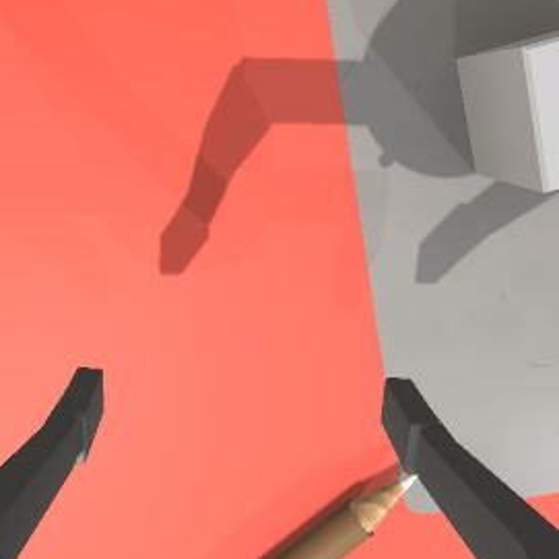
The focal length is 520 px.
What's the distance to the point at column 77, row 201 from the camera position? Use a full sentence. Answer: The distance between the lens and the point at column 77, row 201 is 18.7 cm.
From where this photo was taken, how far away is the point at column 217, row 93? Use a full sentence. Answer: The photo places the point at column 217, row 93 at a depth of 18.0 cm.
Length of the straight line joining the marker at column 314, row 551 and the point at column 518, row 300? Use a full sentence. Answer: distance from the marker at column 314, row 551 to the point at column 518, row 300 is roughly 13.2 cm
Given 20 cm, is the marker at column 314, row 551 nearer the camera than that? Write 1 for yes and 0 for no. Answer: 0
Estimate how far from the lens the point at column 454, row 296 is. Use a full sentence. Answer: Seen from the camera, the point at column 454, row 296 lies at a depth of 21.9 cm.
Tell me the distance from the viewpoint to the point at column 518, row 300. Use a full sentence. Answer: In camera coordinates, the point at column 518, row 300 has a depth of 22.2 cm.
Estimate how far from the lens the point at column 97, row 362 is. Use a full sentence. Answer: The distance from the camera to the point at column 97, row 362 is 21.1 cm.
